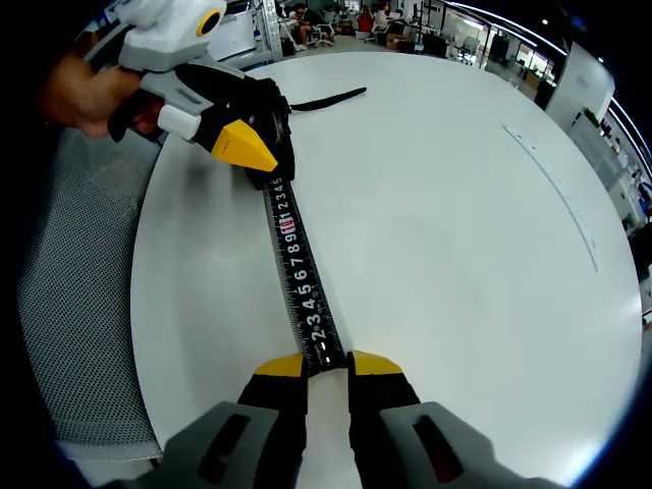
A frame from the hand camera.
1. What depth would a depth sensor at the camera report for point (169, 150)? Answer in centimeters.
24.5
2. How far is point (279, 183) from me, looking through this camera? Answer in centimeters.
17.2
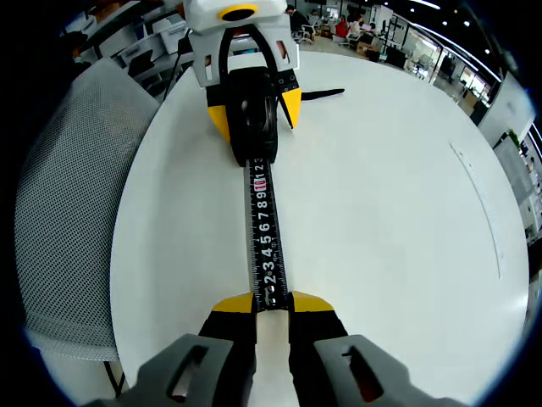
3. What depth would a depth sensor at the camera report for point (141, 94)? Answer in centimeters.
21.9
4. How far is point (148, 161) from me, looking through this camera? Answer in centimeters.
19.3
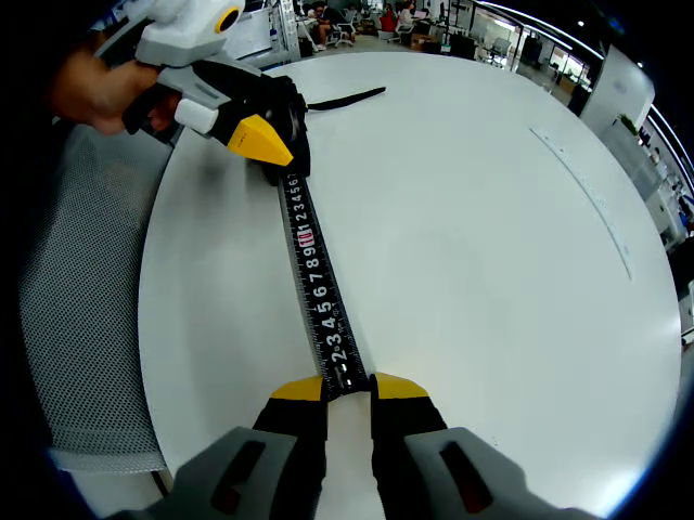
5. What depth would a depth sensor at the camera report for point (450, 295)? Answer in centimeters.
14.4
6. How far is point (413, 346) from me, looking through this camera? Answer in centimeters.
13.2
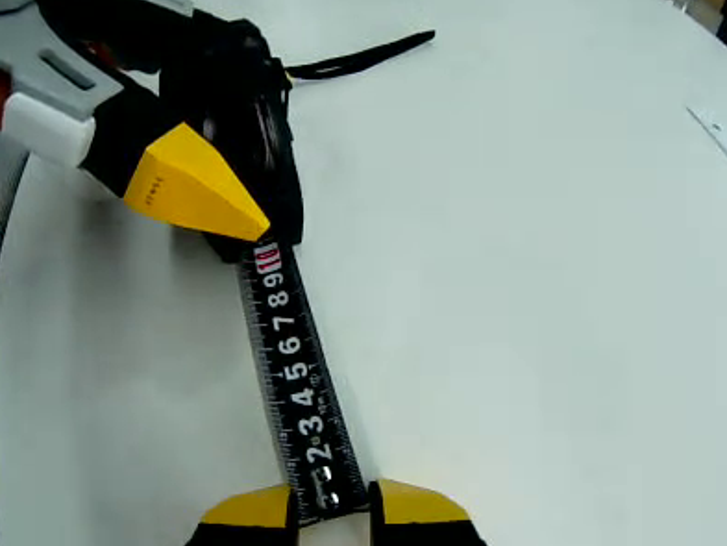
7. What depth would a depth sensor at the camera report for point (346, 137)? Answer in centimeters.
20.8
8. How far is point (491, 258) from me, looking through this camera? Answer in centimeters.
16.7
